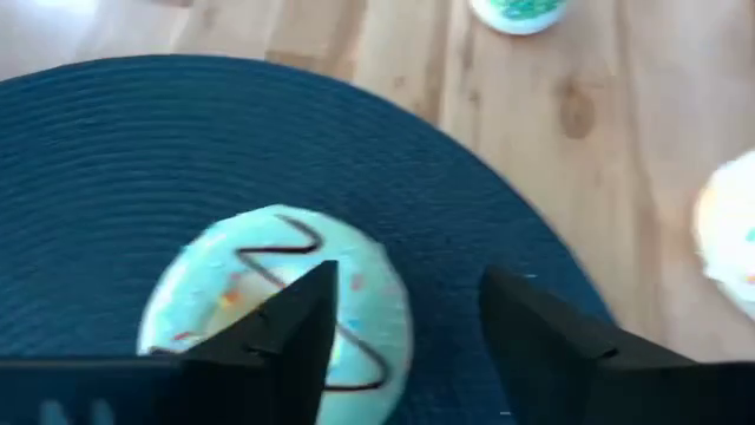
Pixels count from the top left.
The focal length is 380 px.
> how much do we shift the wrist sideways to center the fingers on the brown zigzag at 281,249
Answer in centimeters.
Left by 4.1 centimeters.
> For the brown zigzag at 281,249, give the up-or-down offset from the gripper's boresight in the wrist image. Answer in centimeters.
Up by 0.5 centimeters.
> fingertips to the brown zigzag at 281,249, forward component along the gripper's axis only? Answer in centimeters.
Around 1.1 centimeters.
